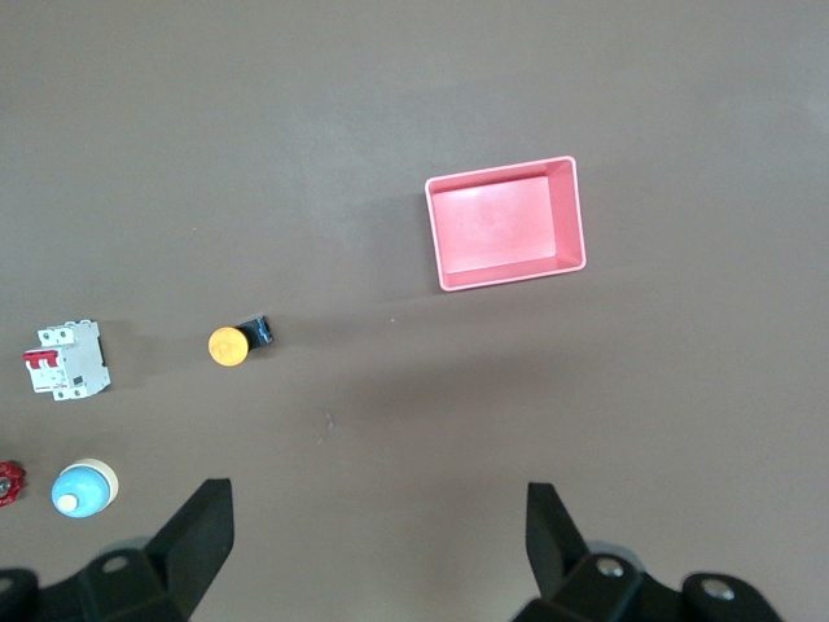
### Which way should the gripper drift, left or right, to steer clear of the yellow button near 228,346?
right

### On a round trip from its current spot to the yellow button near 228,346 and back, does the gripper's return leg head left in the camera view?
no

